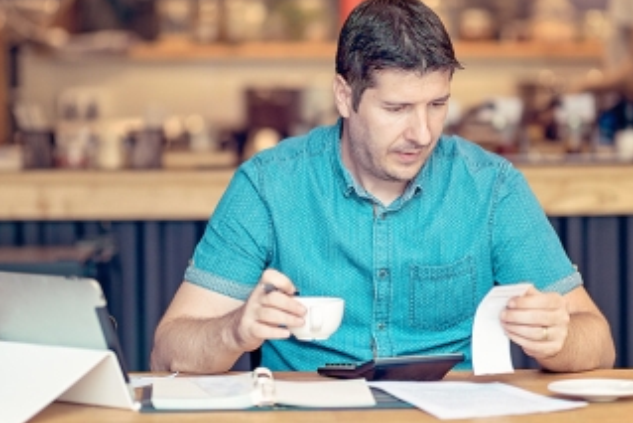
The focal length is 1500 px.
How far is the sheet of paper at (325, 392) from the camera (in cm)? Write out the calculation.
Opposite edges: (274, 394), (372, 393)
Physical size ≈ 13.8 cm
Apparent size = sqrt((372 - 274)^2 + (394 - 393)^2) = 98 px
Depth = focal length * physical size / apparent size = 1500 * 13.8 / 98 = 211.2 cm
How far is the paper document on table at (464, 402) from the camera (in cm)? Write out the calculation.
Opposite edges: (370, 383), (586, 404)
Physical size ≈ 30.1 cm
Apparent size = sqrt((586 - 370)^2 + (404 - 383)^2) = 217 px
Depth = focal length * physical size / apparent size = 1500 * 30.1 / 217 = 208.1 cm
